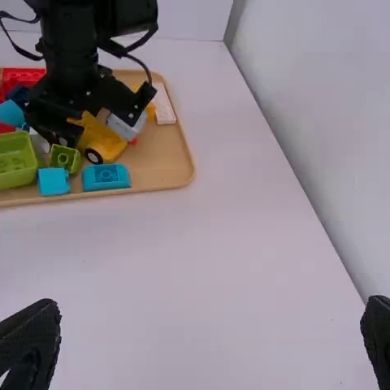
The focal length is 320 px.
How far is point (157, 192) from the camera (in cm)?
46.2
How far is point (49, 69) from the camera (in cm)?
36.7
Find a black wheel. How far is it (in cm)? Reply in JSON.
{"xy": [93, 156], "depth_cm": 44.8}
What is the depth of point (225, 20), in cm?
70.4
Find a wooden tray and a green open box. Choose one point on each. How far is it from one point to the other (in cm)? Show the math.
Wooden tray: pixel (169, 162), depth ~ 49.6 cm
Green open box: pixel (5, 160), depth ~ 40.7 cm
Gap across the image ~ 20.1 cm
Depth gap = 49.6 - 40.7 = 8.9 cm
Straight-line distance = sqrt(gap across the image**2 + depth gap**2) = sqrt(20.1**2 + 8.9**2) = 22.0 cm
